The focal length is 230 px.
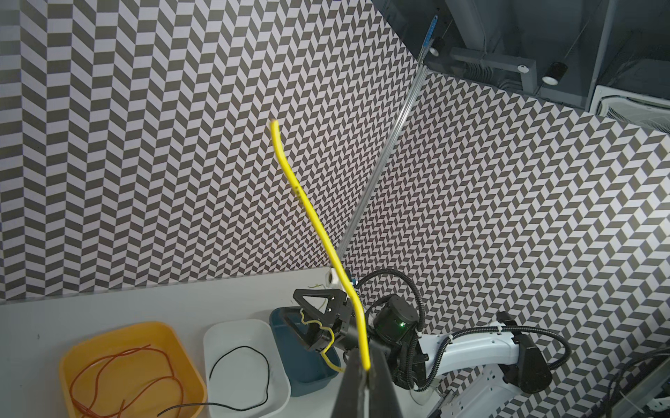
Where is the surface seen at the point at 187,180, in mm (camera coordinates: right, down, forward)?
(-448, -118, 605)

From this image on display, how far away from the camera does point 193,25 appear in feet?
1.520

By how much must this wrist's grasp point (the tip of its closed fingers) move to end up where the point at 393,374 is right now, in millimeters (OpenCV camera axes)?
(59, 200, 342)

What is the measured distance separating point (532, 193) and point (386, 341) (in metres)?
0.594

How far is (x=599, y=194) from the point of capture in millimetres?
593

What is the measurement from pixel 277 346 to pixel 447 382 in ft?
2.069

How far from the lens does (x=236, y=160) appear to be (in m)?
0.656

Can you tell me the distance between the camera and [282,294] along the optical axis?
3.046ft

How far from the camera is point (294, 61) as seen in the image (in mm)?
609

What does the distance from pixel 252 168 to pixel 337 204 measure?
387 mm

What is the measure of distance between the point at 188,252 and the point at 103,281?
0.608ft

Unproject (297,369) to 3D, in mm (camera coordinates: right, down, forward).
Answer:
(-190, 386, 693)

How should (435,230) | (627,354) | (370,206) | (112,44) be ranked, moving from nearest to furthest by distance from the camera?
1. (112,44)
2. (627,354)
3. (435,230)
4. (370,206)

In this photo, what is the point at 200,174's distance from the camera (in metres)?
0.616

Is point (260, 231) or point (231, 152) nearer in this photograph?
point (231, 152)

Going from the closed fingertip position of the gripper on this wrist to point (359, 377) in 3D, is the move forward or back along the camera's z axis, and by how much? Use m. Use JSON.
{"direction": "back", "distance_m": 0.019}

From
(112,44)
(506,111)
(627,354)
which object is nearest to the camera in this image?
(112,44)

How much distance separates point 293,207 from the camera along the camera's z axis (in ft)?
2.859

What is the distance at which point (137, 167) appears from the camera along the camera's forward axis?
0.525 meters

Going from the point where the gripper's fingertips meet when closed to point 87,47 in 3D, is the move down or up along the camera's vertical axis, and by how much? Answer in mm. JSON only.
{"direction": "up", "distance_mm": 339}

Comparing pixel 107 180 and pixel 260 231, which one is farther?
pixel 260 231

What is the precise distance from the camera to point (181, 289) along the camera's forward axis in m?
0.730

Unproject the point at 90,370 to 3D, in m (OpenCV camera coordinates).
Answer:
(-0.557, 0.268, 0.479)

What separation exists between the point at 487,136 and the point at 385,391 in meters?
0.870

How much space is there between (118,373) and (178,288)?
0.262 metres

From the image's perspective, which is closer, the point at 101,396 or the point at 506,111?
the point at 101,396

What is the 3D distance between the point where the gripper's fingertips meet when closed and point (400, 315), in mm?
356
